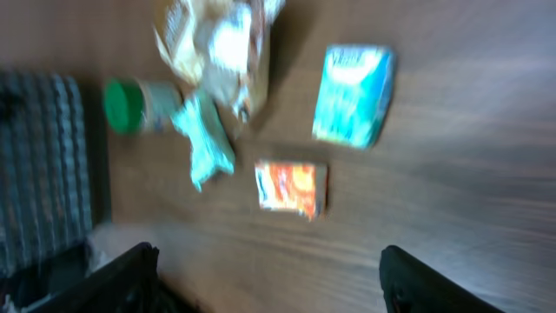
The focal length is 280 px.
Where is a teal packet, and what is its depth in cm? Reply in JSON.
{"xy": [358, 72], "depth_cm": 21.4}
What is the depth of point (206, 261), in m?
0.43
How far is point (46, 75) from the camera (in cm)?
50.8
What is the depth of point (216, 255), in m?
0.41
